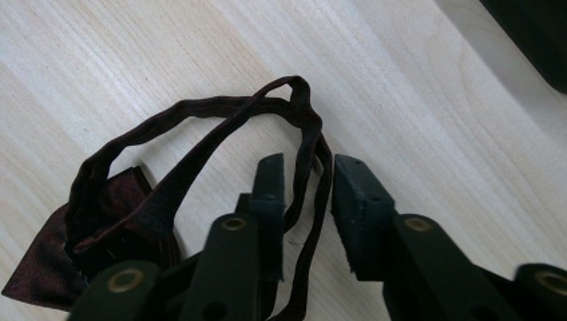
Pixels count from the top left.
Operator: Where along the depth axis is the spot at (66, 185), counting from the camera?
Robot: Around 4.8 in
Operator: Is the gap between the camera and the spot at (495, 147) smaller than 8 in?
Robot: Yes
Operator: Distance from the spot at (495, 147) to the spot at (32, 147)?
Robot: Around 7.6 in
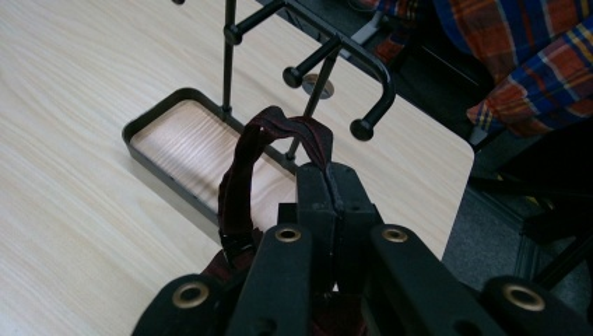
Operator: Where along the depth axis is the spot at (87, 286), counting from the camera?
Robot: Around 10.0 in
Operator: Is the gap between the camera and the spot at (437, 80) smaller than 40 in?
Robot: No
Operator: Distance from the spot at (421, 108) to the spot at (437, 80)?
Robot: Around 9.7 in
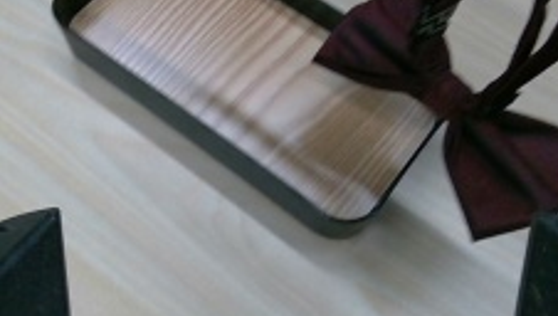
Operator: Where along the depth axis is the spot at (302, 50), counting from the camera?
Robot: Around 11.9 in
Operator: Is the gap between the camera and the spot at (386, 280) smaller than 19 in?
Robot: Yes
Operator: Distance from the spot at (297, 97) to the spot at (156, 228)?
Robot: Around 4.0 in
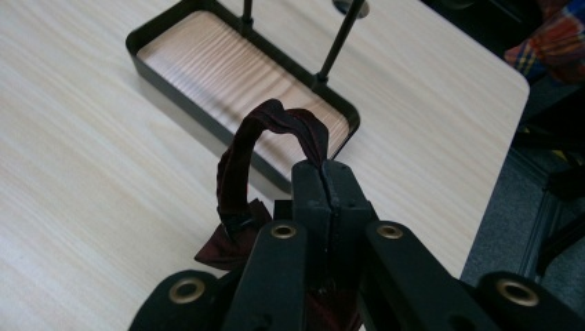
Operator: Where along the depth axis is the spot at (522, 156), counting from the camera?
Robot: Around 46.9 in
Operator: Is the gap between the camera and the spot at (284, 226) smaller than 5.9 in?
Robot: Yes
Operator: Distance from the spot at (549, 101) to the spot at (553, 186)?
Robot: Around 17.6 in
